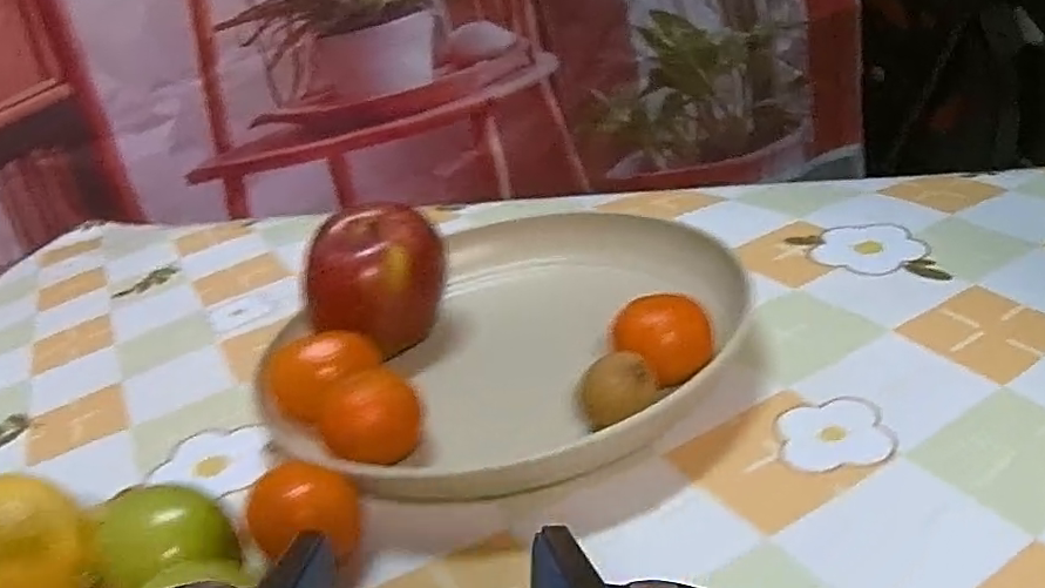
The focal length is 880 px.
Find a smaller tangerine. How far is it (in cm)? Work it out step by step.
Position in the image: (664, 330)
Opposite edges: (628, 303), (706, 364)
Apparent span = √((706 − 628)² + (364 − 303)²) = 99 px
True span ≈ 3.5 cm
Depth = focal length × true span / apparent span = 880 × 3.5 / 99 = 31.1 cm
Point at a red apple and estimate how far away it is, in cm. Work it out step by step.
Position in the image: (378, 261)
Opposite edges: (308, 252), (441, 296)
Apparent span = √((441 − 308)² + (296 − 252)²) = 140 px
True span ≈ 5.8 cm
Depth = focal length × true span / apparent span = 880 × 5.8 / 140 = 36.5 cm
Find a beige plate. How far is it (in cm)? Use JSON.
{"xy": [534, 288], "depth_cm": 39.7}
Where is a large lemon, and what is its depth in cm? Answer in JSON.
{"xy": [26, 531], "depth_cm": 25.1}
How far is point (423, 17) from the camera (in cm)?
97.1
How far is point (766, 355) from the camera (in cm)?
31.4
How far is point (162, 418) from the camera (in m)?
0.392
